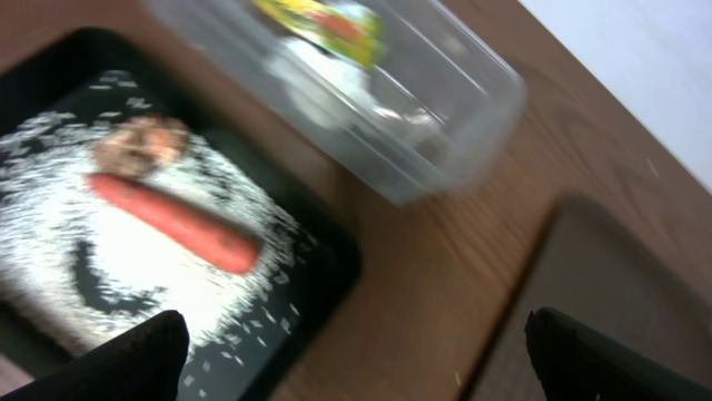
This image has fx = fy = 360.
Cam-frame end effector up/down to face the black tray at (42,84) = up
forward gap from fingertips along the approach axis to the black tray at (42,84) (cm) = 19.3
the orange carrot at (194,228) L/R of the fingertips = left
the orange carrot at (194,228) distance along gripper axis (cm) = 14.8
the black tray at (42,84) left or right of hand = left
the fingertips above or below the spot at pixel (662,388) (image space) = above
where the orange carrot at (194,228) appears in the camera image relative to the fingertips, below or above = above
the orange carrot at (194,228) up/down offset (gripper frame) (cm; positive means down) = 5.7
